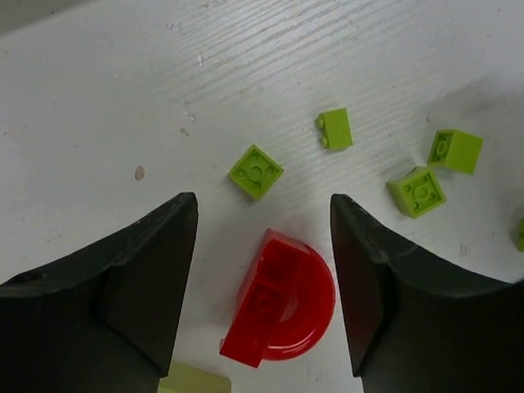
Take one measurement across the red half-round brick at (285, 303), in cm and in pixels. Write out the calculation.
Real size ≈ 4.9 cm
Edge pixels: (258, 366), (310, 247)
Apparent size = √((310 - 258)² + (366 - 247)²) = 130 px
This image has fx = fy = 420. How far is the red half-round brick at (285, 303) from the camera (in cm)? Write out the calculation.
Distance = focal length × real size / apparent size = 420 × 4.9 / 130 = 15.8 cm
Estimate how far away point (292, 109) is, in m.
0.173
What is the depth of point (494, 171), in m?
0.184
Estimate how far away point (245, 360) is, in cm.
15.4
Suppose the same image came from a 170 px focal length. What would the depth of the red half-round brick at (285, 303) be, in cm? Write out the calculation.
Distance = focal length × real size / apparent size = 170 × 4.9 / 130 = 6.4 cm
